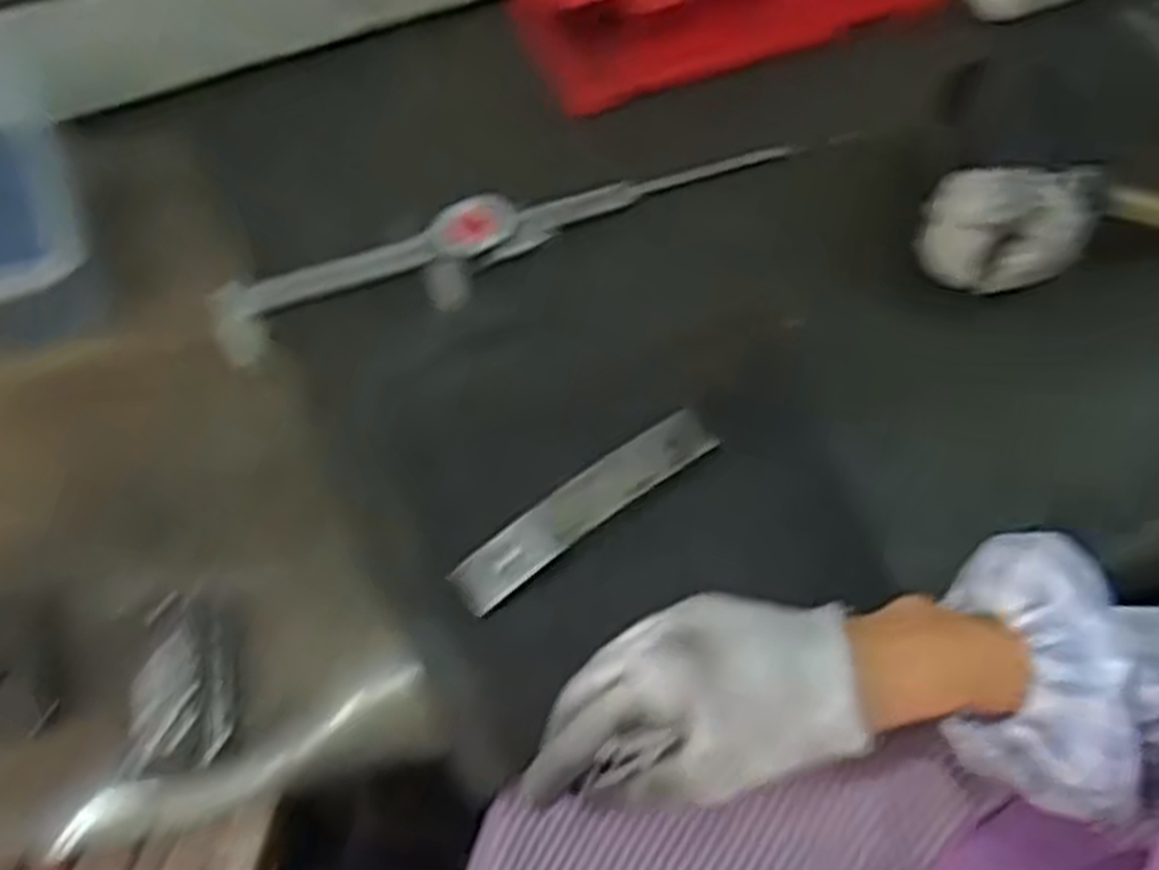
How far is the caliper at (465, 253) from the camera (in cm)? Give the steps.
Opposite edges: (219, 346), (791, 146)
True size ≈ 33.1 cm
Apparent size = √((791 − 219)² + (346 − 146)²) = 606 px
Focal length ≈ 1060 px
Distance from the camera = focal length × true size ÷ apparent size = 1060 × 33.1 ÷ 606 = 57.9 cm
